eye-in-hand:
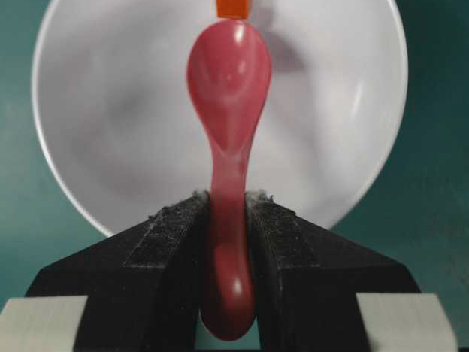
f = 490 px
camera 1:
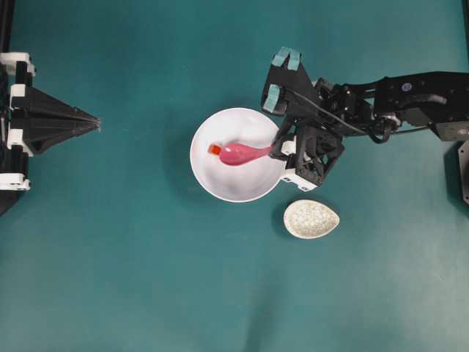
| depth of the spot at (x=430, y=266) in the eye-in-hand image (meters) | 0.244 |
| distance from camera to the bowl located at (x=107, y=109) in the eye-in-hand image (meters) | 0.245 |
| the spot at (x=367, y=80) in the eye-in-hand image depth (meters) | 0.212 |
